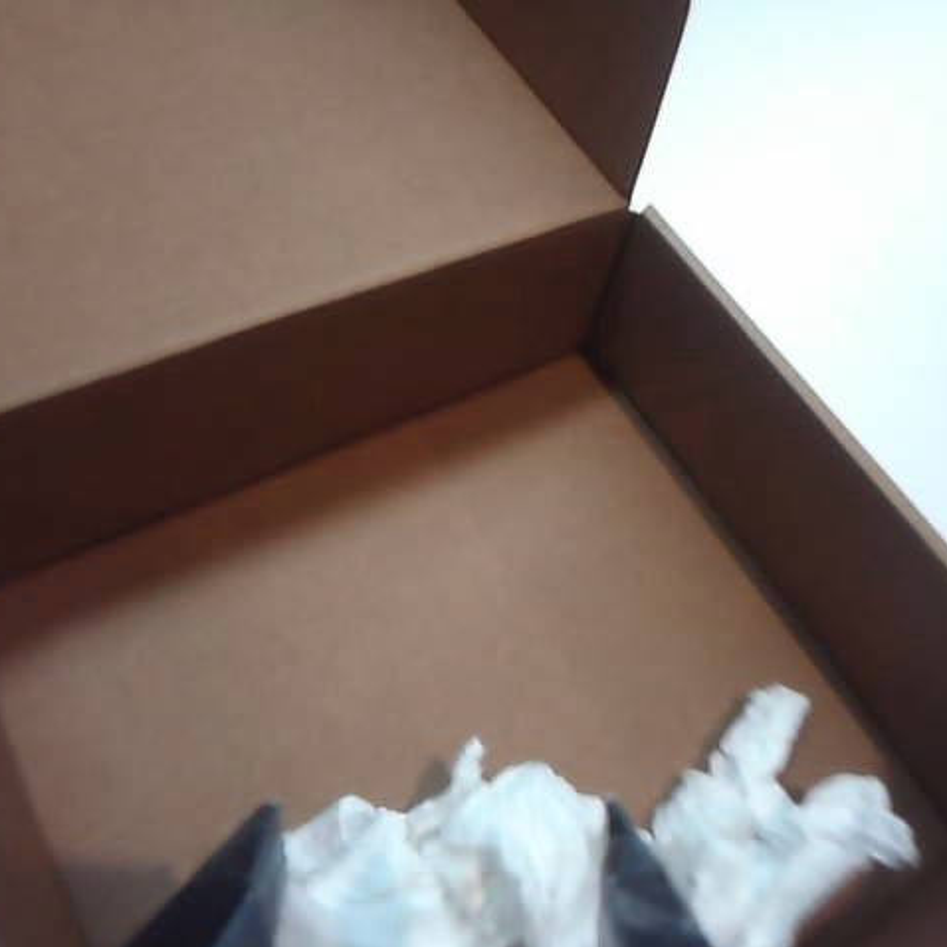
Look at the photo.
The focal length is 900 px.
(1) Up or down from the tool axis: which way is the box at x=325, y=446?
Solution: down
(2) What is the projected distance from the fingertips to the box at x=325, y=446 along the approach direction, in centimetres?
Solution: 16.5
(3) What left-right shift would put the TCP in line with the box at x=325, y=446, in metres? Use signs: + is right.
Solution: -0.051
